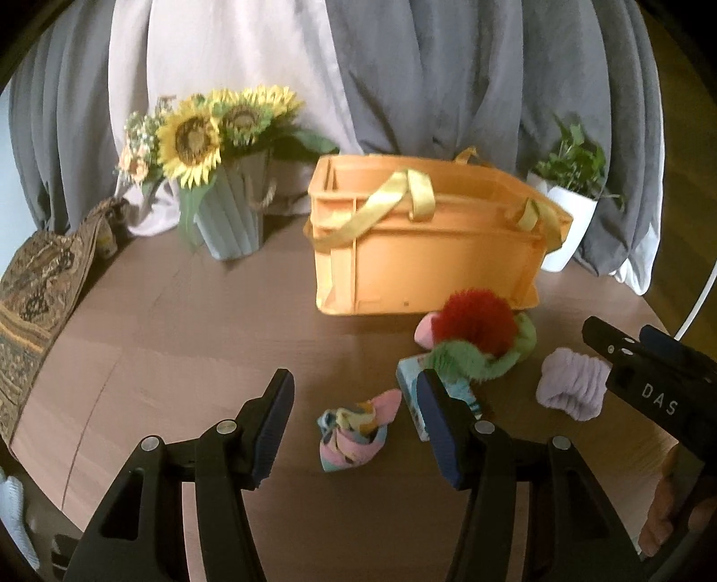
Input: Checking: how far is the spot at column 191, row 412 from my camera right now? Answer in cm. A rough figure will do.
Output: 21cm
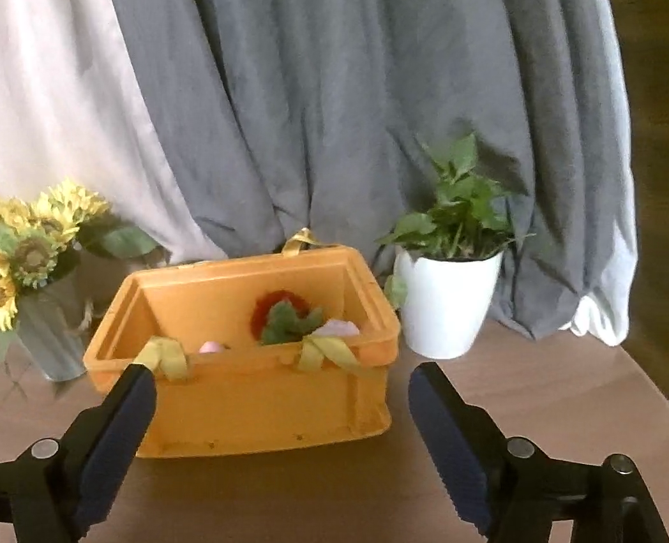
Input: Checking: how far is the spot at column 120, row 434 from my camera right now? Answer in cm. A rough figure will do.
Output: 8cm
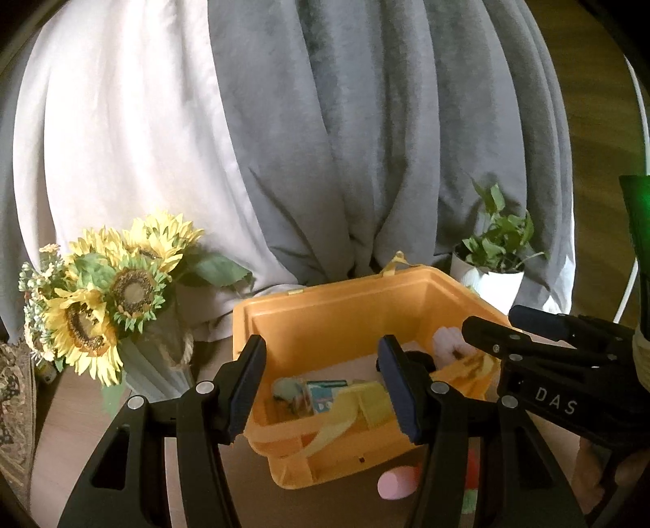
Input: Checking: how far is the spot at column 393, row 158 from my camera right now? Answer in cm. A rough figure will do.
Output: 37cm
